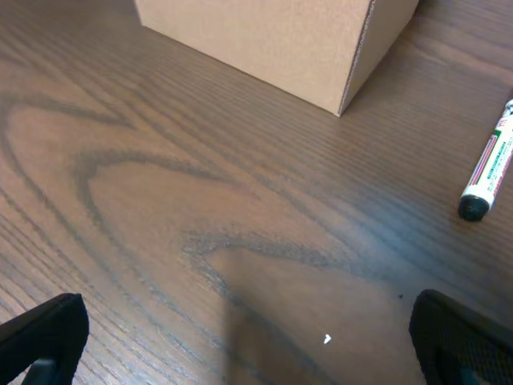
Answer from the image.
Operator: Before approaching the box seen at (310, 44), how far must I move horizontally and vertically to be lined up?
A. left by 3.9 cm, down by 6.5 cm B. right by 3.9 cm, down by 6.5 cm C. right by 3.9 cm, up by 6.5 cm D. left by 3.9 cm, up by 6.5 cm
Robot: C. right by 3.9 cm, up by 6.5 cm
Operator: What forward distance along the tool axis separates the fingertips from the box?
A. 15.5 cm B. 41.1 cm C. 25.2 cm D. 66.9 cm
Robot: A. 15.5 cm
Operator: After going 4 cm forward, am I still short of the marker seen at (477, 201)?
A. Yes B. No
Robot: A. Yes
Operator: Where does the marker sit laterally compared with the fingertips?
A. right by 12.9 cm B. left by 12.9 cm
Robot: A. right by 12.9 cm
